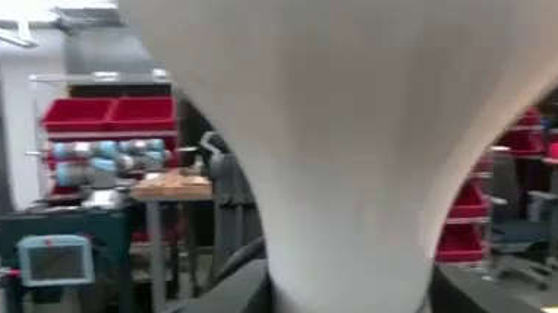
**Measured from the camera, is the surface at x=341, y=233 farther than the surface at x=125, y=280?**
No

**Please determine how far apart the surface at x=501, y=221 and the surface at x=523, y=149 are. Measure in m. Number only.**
0.63

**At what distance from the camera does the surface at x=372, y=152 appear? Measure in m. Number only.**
0.07

